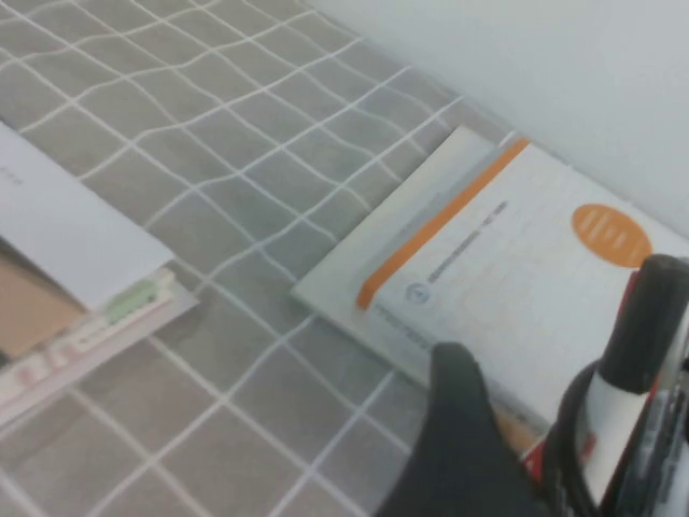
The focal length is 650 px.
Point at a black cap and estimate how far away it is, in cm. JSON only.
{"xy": [647, 323], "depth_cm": 18.3}
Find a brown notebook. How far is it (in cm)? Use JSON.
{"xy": [37, 309], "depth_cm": 27.0}
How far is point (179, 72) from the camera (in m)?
0.44
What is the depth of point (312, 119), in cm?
43.8
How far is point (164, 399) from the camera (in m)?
0.28
